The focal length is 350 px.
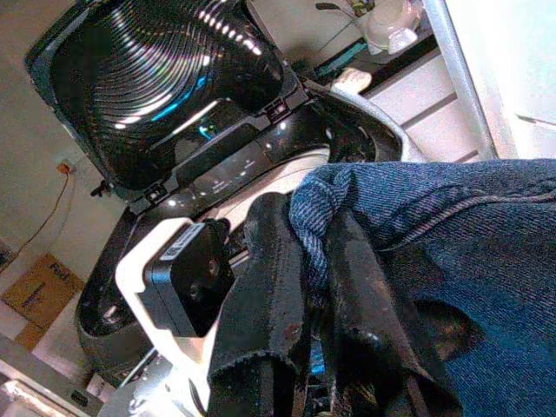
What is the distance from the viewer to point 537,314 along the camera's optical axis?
0.084 metres

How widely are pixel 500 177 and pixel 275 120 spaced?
638 mm

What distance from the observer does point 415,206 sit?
0.298 feet

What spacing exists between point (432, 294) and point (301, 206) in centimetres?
4.5

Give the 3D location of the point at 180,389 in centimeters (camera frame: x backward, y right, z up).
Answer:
(-17.8, -4.9, -9.4)

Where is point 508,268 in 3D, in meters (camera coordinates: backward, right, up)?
(-0.085, 0.057, -0.015)

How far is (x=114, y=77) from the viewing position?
670mm

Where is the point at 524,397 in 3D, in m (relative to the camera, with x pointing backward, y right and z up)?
(-0.098, 0.070, -0.054)

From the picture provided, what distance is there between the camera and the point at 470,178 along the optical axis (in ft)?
0.312

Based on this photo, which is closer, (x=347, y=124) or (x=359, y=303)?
(x=359, y=303)

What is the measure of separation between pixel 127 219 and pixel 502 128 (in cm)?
67.6

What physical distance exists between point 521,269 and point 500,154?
31.4 centimetres

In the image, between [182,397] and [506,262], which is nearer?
[506,262]

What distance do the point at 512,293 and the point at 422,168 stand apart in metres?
0.039

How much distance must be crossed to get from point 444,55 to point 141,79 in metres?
0.545

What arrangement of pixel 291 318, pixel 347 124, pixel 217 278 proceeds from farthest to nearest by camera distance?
pixel 347 124 → pixel 217 278 → pixel 291 318

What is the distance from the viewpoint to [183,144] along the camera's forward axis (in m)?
0.717

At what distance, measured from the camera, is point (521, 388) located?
98 millimetres

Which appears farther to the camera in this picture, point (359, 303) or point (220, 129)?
point (220, 129)

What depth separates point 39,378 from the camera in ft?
1.589

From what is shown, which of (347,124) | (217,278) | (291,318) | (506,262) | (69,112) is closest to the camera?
(291,318)

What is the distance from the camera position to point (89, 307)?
53.4 cm

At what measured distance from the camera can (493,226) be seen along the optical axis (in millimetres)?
85
